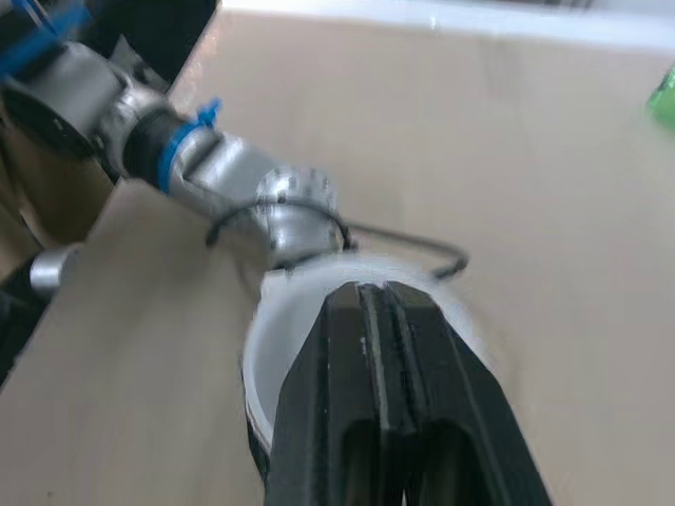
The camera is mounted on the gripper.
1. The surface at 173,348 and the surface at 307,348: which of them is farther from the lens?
the surface at 173,348
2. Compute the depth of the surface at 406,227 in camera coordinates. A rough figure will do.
~34 centimeters
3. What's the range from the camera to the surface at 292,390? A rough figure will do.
~6 centimeters
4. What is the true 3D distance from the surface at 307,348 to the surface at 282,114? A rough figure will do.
~38 centimeters
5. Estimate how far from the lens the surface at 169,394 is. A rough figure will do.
~25 centimeters
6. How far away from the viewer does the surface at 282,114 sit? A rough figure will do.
~42 centimeters
